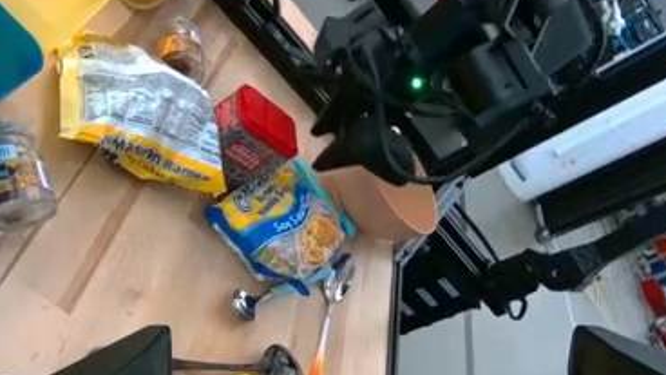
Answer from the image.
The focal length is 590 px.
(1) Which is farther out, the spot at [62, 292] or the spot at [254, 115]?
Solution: The spot at [254, 115]
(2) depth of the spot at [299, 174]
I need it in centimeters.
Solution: About 57.8cm
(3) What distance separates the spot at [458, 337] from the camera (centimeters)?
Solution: About 261.6cm
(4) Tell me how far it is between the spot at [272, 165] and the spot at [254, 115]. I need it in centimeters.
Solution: About 4.9cm
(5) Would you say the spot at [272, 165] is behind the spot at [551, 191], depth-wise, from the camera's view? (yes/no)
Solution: No
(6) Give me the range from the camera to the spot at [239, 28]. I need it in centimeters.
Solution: About 69.5cm
